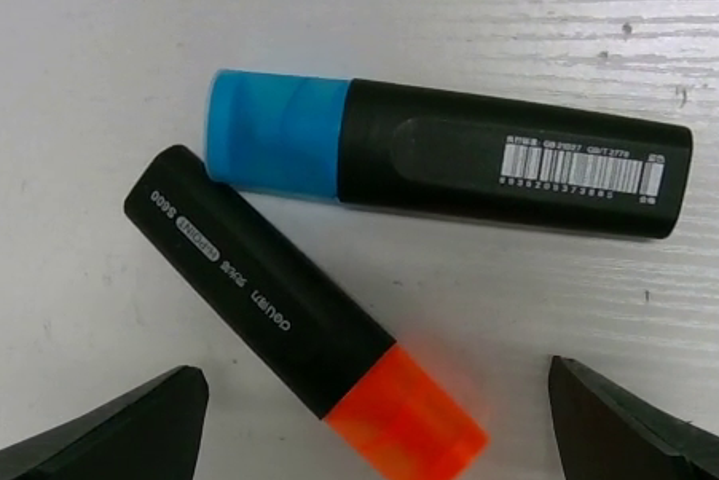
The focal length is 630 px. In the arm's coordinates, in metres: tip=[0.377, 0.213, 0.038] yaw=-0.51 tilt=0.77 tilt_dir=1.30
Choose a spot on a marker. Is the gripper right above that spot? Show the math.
Marker: pixel (322, 345)
Where the gripper would land: (376, 376)
Error right in the image ≈ -0.011 m
Error up in the image ≈ 0.008 m
Image right, in the arm's axes = (cos(yaw), sin(yaw)) = (cos(-0.51), sin(-0.51)) = (0.873, -0.488)
Image up, in the arm's axes = (-sin(yaw), cos(yaw)) = (0.488, 0.873)
Move = error right × image right + error up × image up = -0.011 × (0.873, -0.488) + 0.008 × (0.488, 0.873) = (-0.006, 0.012) m
Target = tip + move = (0.377, 0.213) + (-0.006, 0.012) = (0.371, 0.225) m
Distance to move = √((-0.006)² + 0.012²) = 0.013 m
Lined up (within 0.02 m)? 0.013 < 0.02, so yes
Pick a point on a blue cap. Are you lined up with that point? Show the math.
Blue cap: pixel (273, 123)
Where the gripper would land: (376, 376)
Error right in the image ≈ -0.020 m
Error up in the image ≈ 0.058 m
Image right, in the arm's axes = (cos(yaw), sin(yaw)) = (cos(-0.51), sin(-0.51)) = (0.873, -0.488)
Image up, in the arm's axes = (-sin(yaw), cos(yaw)) = (0.488, 0.873)
Move = error right × image right + error up × image up = -0.020 × (0.873, -0.488) + 0.058 × (0.488, 0.873) = (0.011, 0.060) m
Target = tip + move = (0.377, 0.213) + (0.011, 0.060) = (0.388, 0.273) m
Distance to move = √(0.011² + 0.060²) = 0.061 m
Lined up (within 0.02 m)? 0.061 ≥ 0.02, so no
